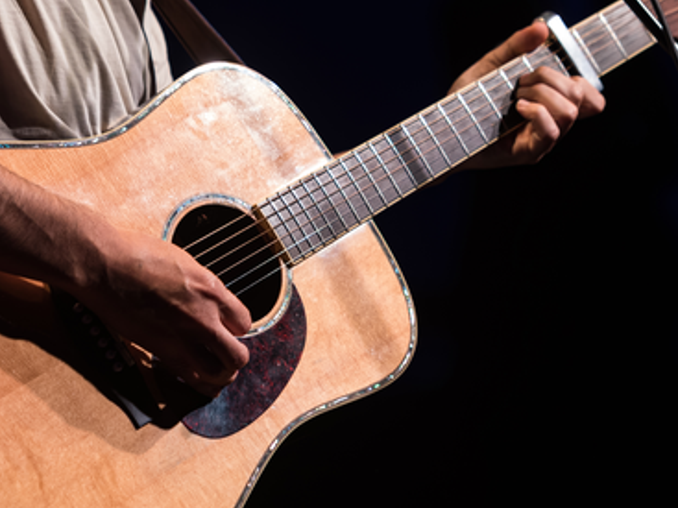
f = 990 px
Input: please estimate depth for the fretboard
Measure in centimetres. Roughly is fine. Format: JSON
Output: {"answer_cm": 111}
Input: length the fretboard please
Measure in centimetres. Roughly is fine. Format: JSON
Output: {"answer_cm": 47}
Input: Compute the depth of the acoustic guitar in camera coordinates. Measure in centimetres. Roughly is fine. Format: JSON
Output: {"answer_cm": 83}
